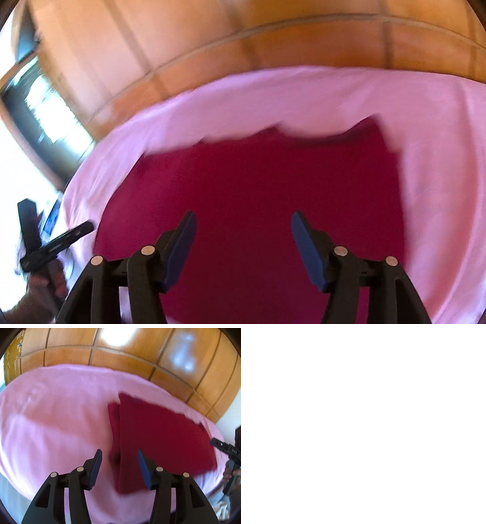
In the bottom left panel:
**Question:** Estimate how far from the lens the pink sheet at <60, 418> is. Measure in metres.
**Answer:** ~0.190 metres.

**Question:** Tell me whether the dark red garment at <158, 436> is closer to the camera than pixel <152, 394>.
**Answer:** Yes.

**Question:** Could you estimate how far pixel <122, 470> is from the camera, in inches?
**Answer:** ~5.6 inches.

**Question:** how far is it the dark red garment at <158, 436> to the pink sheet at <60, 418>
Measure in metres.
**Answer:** ~0.243 metres.

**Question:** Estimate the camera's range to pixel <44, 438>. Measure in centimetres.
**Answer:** ~14.2 centimetres.

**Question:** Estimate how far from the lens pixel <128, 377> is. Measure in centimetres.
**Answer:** ~48.3 centimetres.

